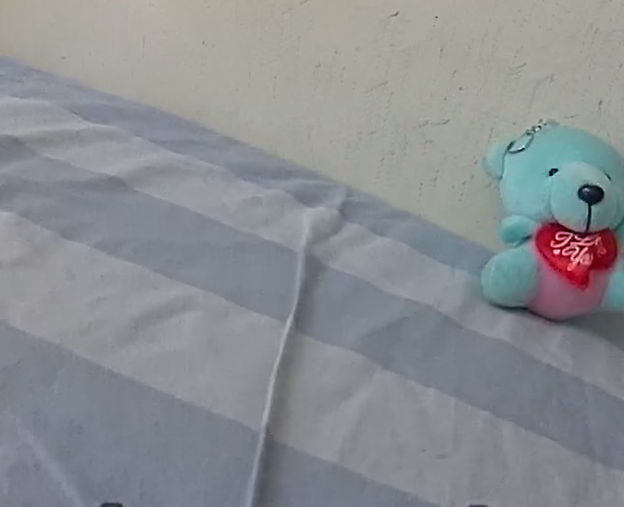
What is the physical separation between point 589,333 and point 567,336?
0.02 metres

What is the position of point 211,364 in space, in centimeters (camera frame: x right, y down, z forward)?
(-3.2, 3.5, 21.8)

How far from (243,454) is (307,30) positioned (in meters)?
0.27

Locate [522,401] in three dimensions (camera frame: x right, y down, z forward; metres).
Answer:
(0.085, 0.058, 0.265)

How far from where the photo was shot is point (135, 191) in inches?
12.08

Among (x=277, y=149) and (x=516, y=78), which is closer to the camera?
(x=516, y=78)

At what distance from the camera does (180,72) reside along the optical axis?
0.41 meters

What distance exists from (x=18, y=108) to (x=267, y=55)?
0.14m

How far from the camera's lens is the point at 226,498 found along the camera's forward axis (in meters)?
0.17

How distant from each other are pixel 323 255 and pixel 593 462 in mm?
147

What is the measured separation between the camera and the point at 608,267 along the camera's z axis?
0.33 metres

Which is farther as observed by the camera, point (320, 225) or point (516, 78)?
point (516, 78)

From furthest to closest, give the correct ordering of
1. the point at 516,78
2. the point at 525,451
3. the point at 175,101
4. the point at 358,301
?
the point at 175,101 → the point at 516,78 → the point at 358,301 → the point at 525,451

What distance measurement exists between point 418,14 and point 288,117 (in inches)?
3.85

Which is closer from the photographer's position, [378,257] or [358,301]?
[358,301]

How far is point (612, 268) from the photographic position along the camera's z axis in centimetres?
33.0

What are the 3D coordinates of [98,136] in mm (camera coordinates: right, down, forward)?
(-111, -64, 349)

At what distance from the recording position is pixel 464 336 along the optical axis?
0.967 ft

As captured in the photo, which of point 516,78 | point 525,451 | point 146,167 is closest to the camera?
point 525,451

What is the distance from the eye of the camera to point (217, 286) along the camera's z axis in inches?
10.24

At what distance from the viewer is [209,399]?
0.668ft

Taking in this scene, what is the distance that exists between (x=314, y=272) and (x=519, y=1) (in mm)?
197

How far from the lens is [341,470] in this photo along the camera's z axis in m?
0.20
